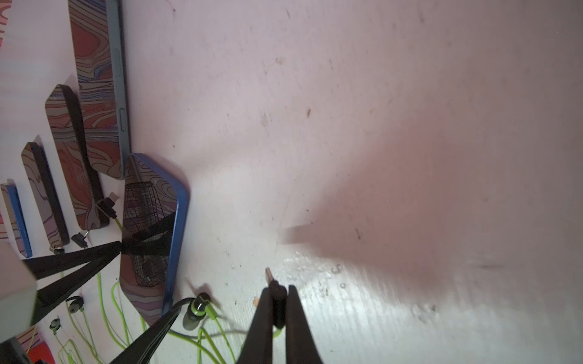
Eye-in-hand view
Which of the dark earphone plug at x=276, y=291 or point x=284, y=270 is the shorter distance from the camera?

The dark earphone plug at x=276, y=291.

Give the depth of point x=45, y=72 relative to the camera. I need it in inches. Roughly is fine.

Around 10 inches.

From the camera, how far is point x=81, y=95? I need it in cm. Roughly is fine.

Around 20 centimetres.

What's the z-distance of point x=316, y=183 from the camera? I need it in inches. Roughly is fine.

Around 4 inches.

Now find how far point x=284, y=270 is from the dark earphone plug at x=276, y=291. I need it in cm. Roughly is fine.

Around 4 centimetres.

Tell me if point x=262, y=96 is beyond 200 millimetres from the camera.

No.

